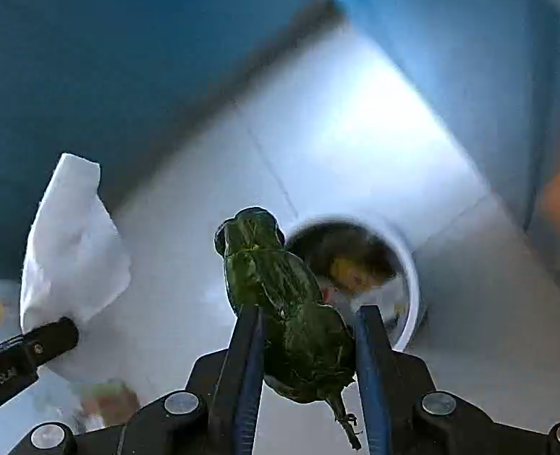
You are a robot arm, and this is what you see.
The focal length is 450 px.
the spot near [287, 306] vs the surface at [277, 70], which is further away
Tell me briefly. The surface at [277, 70].
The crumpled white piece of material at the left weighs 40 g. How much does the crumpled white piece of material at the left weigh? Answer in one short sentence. It weighs 40 g.
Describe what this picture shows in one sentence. A black gripper holds a glossy, wrinkled dark green pepper-like object above a pale floor with a round white container on it, while a crumpled white piece of tissue or cloth is at the left by another black device.
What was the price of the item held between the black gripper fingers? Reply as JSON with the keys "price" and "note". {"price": null, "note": "The price can't be told from the photo."}
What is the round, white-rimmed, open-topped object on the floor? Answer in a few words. A bin or similar container
